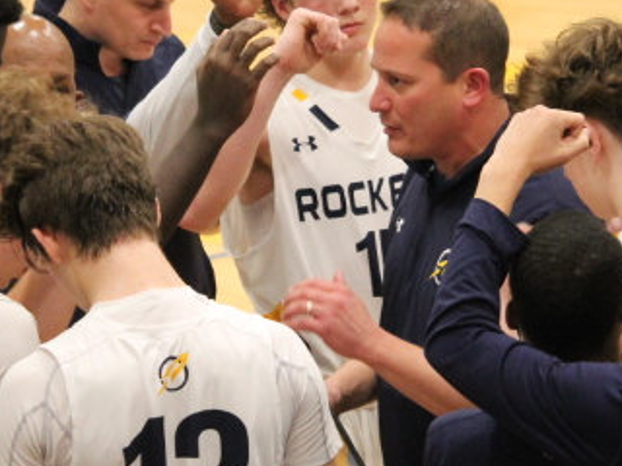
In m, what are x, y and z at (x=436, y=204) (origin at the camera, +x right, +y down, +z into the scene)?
(0.28, -0.06, 8.75)

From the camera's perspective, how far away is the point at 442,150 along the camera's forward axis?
8.75m

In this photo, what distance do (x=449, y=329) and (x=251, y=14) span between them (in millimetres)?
3470

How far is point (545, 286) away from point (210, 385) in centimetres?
71

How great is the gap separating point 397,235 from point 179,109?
0.93 meters

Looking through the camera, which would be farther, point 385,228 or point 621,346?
point 385,228

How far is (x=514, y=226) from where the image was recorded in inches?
270

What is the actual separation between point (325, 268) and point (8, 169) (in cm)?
345

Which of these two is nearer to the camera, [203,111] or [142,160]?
[142,160]

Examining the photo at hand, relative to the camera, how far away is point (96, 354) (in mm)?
6828

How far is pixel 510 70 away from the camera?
17677 millimetres

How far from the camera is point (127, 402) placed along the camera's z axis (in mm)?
6840

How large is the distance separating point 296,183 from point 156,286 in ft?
11.8

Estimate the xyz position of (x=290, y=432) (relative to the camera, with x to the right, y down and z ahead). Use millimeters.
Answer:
(-38, 371, 7225)

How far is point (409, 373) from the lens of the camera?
757 centimetres

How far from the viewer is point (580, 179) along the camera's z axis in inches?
330

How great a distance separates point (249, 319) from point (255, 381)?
157 millimetres

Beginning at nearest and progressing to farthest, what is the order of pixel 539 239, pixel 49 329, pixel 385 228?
pixel 539 239
pixel 49 329
pixel 385 228

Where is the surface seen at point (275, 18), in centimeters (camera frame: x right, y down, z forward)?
(-11, -63, 1131)

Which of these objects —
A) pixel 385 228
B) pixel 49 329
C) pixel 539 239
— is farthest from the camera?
pixel 385 228

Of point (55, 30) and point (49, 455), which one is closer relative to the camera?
point (49, 455)

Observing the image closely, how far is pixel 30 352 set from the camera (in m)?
7.64

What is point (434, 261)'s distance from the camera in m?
8.57
